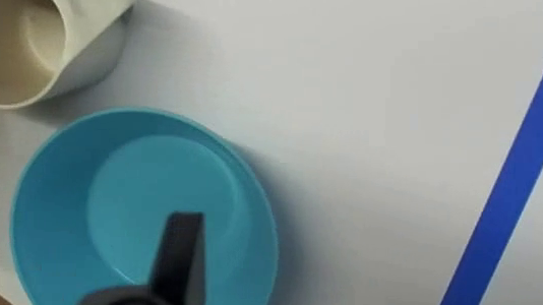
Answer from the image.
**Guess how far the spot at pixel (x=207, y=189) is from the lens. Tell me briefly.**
The distance between the lens and the spot at pixel (x=207, y=189) is 0.521 m.

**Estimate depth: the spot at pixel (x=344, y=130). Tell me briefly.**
The z-distance from the camera to the spot at pixel (x=344, y=130) is 0.499 m.

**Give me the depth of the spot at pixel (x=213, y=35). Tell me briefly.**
The distance between the lens and the spot at pixel (x=213, y=35) is 0.501 m.

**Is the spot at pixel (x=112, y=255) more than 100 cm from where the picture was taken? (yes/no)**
no

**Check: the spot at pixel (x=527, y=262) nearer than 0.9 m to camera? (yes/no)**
yes

